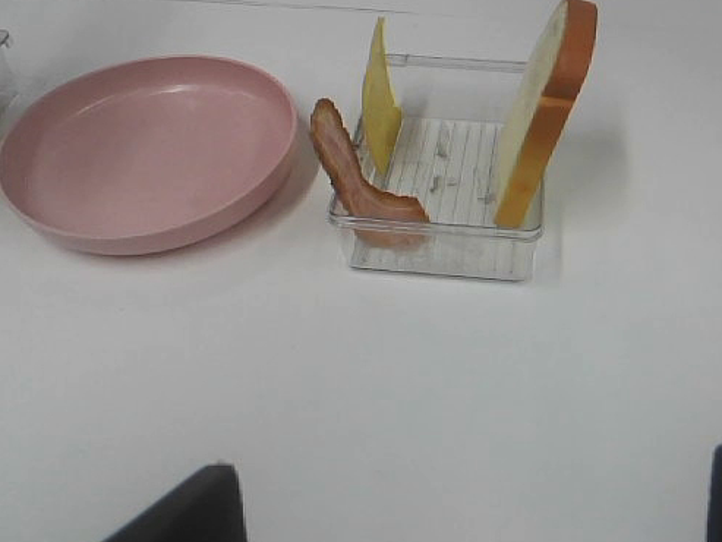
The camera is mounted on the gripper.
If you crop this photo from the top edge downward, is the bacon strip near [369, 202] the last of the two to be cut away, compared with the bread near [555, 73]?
Yes.
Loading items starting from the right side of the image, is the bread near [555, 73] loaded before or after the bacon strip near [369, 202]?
Before.
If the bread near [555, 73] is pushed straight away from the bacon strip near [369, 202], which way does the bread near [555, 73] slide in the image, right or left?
Right.
